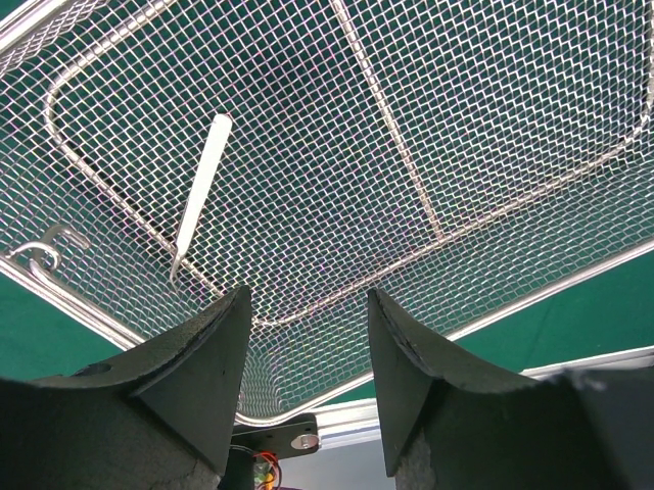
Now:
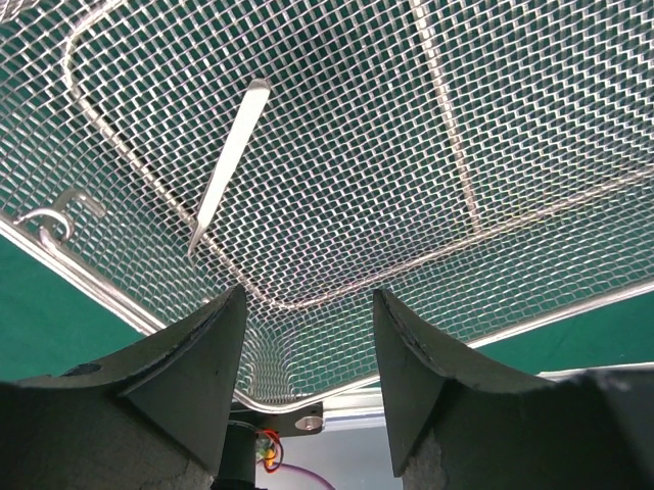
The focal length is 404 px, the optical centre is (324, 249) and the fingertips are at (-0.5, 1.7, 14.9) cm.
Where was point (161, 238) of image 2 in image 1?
[144, 266]
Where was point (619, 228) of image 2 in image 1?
[566, 221]
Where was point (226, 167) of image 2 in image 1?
[199, 195]
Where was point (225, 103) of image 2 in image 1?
[193, 138]
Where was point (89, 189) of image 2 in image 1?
[74, 224]
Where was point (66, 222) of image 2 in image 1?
[54, 253]
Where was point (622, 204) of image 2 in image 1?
[567, 200]
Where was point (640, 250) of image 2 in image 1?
[585, 239]
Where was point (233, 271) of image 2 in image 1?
[215, 292]
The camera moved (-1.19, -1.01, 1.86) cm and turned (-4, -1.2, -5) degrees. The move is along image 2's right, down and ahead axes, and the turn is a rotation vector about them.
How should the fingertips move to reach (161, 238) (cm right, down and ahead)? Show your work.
Same point in image 1: (144, 266)
Lens distortion: small
With the camera's turn undone = (144, 266) rotated by (4, 1.2, 5) degrees = (154, 223)
Parallax in y = 223 - 238 = -15 px
Pixels from centre = 223 - 249 = -26 px
Depth = (focal length * move down - pixels from centre * move ahead) / parallax = (404 * (-1.01) - (-26) * 1.86) / (-15) = (-408.04 - (-48.36)) / (-15) = -359.68 / (-15) = 24.0 cm
Right of the camera = (x - centre x) * depth / focal length = (161 - 324) * 24.0 / 404 = -9.7 cm
Down from the camera = (y - centre y) * depth / focal length = (238 - 249) * 24.0 / 404 = -0.7 cm
Offset = (right, down, depth) - fingertips = (-9.7, -0.7, 24.0) - (-0.5, 1.7, 14.9) = (-9.2, -2.4, 9.1) cm
Would closing now pinch that exact spot? no
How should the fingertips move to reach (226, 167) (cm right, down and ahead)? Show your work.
Same point in image 1: (199, 195)
Lens distortion: small
With the camera's turn undone = (199, 195) rotated by (4, 1.2, 5) degrees = (213, 156)
Parallax in x = 213 - 226 = -13 px
Pixels from centre = 213 - 324 = -111 px
Depth = (focal length * move right - pixels from centre * move ahead) / parallax = (404 * (-1.19) - (-111) * 1.86) / (-13) = (-480.76 - (-206.46)) / (-13) = -274.3 / (-13) = 21.1 cm
Right of the camera = (x - centre x) * depth / focal length = (226 - 324) * 21.1 / 404 = -5.1 cm
Down from the camera = (y - centre y) * depth / focal length = (167 - 249) * 21.1 / 404 = -4.3 cm
Offset = (right, down, depth) - fingertips = (-5.1, -4.3, 21.1) - (-0.5, 1.7, 14.9) = (-4.6, -6.0, 6.2) cm
Would closing now pinch that exact spot? no
